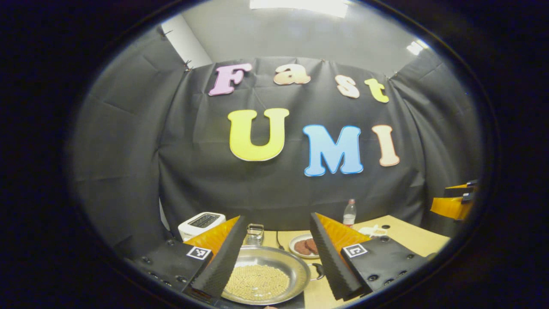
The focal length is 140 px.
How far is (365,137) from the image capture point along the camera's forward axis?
2.374ft

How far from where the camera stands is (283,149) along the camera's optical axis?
73.7 centimetres

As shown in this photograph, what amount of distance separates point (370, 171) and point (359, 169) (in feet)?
0.283

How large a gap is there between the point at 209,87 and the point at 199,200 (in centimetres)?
86.6

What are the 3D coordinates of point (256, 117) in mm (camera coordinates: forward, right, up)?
(768, -105, 266)

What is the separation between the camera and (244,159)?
0.722 m

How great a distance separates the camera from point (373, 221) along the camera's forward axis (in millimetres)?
599

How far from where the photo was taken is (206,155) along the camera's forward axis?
717 mm

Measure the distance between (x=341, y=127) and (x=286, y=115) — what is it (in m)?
0.345

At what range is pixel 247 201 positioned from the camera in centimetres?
69.7

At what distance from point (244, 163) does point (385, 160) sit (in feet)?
2.927

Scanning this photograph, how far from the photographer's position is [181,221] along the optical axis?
64.1cm

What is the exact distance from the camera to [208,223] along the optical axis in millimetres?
438

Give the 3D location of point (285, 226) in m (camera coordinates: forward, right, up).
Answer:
(0.683, 0.059, -0.442)

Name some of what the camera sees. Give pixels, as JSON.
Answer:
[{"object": "small loop handle", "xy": [319, 270]}, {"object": "pot", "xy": [266, 274]}, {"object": "wire basket", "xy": [255, 234]}]

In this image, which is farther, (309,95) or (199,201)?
(309,95)

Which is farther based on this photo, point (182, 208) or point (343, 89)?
point (343, 89)
